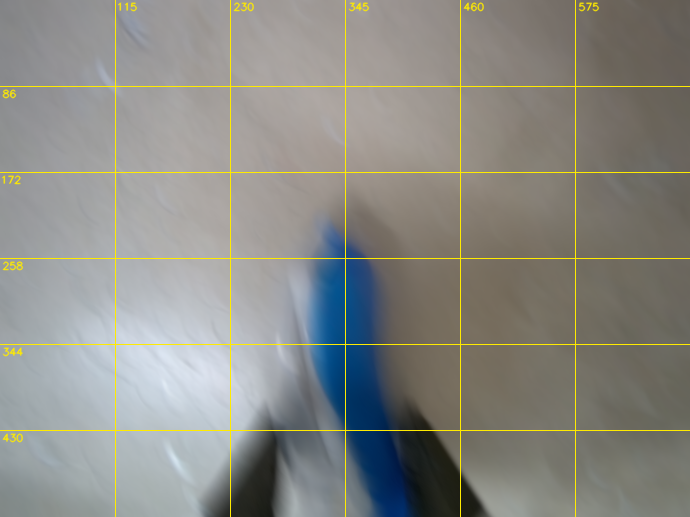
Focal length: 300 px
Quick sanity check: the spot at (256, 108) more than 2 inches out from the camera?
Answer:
yes
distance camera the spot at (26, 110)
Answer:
about 3.2 inches
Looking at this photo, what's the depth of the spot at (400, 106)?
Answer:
about 3.2 inches
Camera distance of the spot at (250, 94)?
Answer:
about 3.2 inches
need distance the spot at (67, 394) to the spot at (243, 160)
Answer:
about 3.5 inches
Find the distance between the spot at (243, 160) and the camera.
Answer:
about 3.3 inches
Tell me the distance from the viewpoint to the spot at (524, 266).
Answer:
about 3.5 inches
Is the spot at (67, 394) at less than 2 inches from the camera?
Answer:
no
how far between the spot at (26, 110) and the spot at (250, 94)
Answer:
about 2.4 inches
